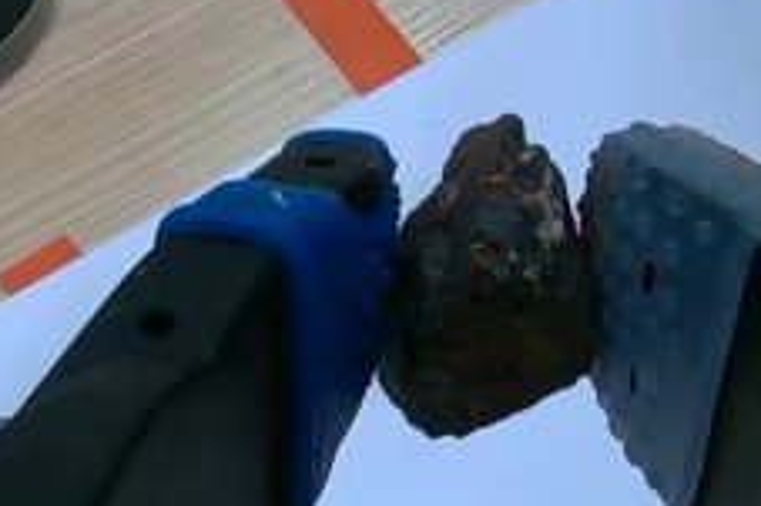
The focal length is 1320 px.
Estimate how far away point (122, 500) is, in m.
0.085
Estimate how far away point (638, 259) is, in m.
0.130
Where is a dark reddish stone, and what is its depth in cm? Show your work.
Location: (494, 276)
Opposite edges: (487, 125), (487, 423)
Size in the image = 423 - 125 = 298 px
Physical size ~ 3.2 cm
Depth = focal length * physical size / size in the image = 1320 * 3.2 / 298 = 14.2 cm
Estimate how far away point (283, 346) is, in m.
0.116
